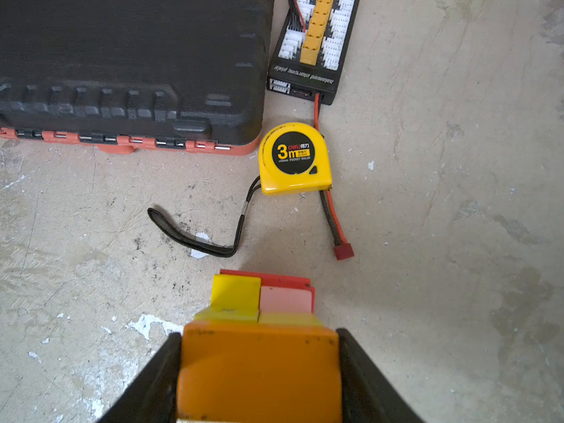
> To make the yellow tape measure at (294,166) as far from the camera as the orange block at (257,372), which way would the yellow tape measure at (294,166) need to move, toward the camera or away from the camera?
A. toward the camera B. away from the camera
A
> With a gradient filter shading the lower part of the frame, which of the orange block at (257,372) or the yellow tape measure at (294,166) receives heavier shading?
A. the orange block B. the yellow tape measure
A
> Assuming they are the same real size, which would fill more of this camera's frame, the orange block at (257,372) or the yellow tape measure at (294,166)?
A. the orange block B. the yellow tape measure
A
